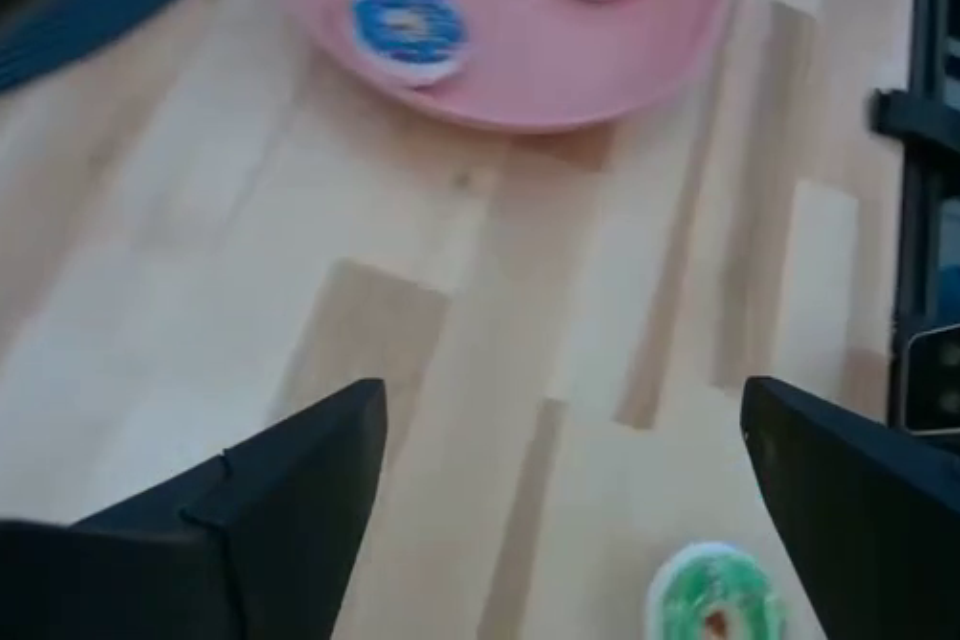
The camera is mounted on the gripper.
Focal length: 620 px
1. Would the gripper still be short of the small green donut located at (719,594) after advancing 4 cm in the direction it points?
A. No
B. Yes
B
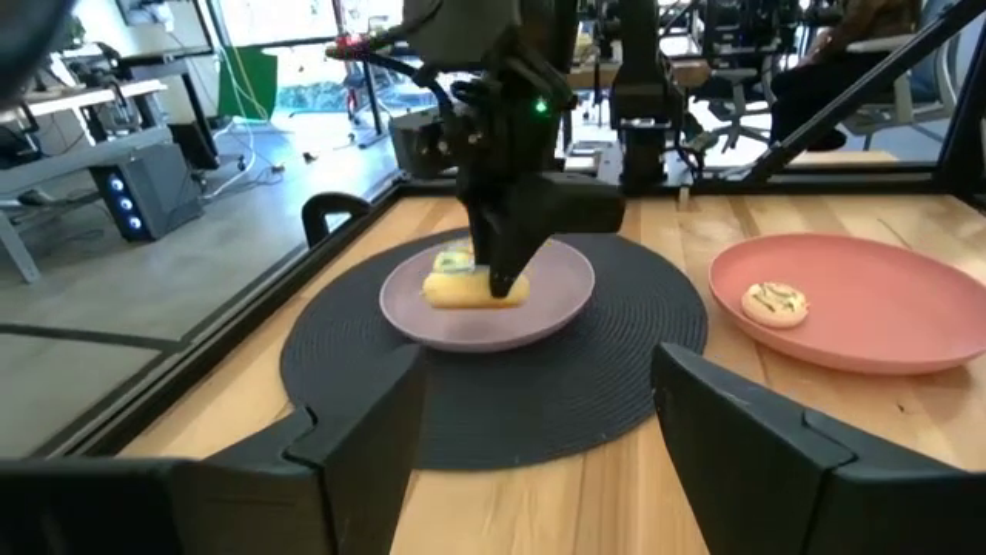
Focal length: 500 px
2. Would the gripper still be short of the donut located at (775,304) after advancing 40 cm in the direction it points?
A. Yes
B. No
B
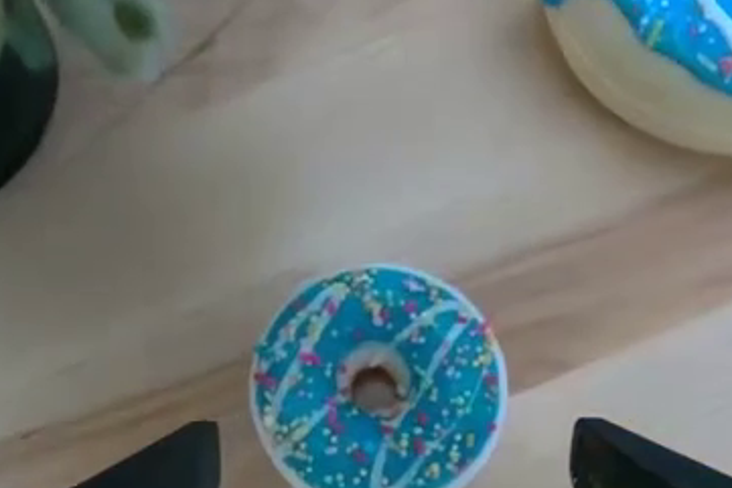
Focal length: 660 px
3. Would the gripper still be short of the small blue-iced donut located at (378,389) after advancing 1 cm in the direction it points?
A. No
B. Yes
B
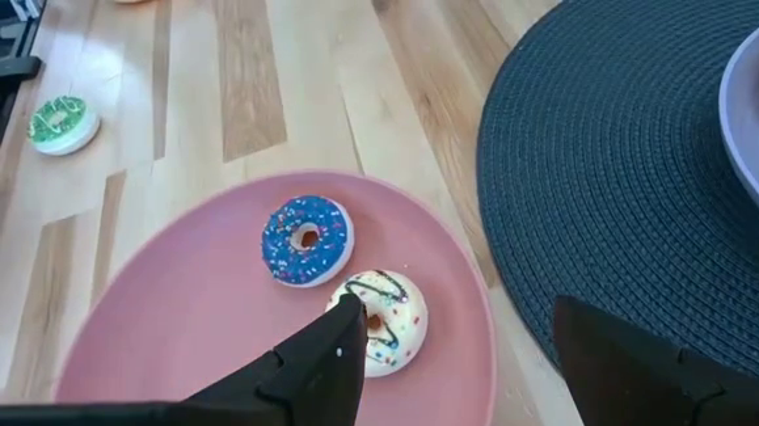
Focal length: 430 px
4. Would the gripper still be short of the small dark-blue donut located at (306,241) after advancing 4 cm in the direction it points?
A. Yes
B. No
A
